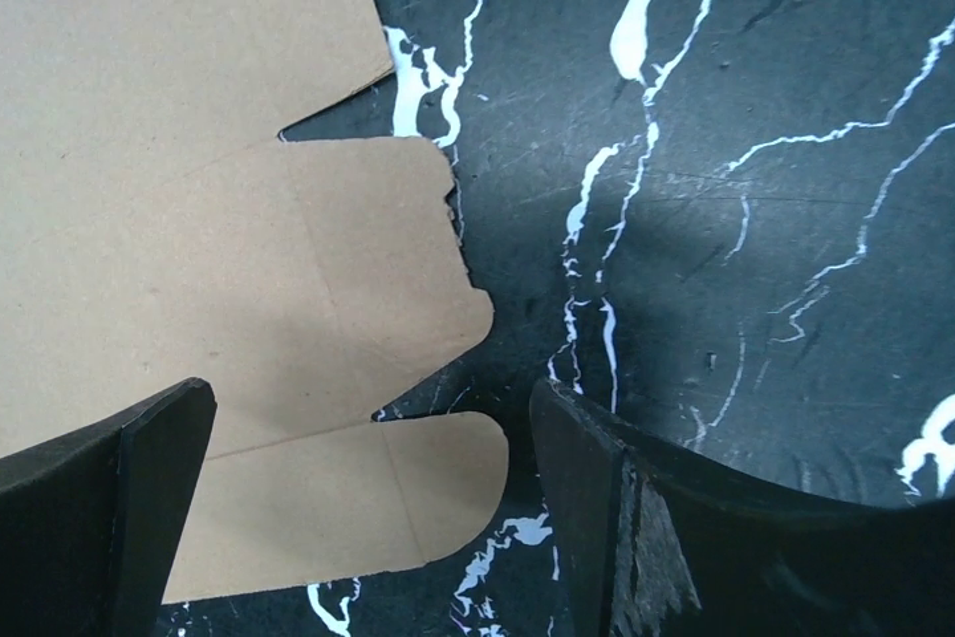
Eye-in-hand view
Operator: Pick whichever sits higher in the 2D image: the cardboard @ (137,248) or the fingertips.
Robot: the cardboard @ (137,248)
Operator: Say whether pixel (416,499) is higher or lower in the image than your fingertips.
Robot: lower
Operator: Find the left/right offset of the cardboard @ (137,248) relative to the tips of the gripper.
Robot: left 3.1 inches
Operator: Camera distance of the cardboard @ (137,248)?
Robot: 7.7 inches
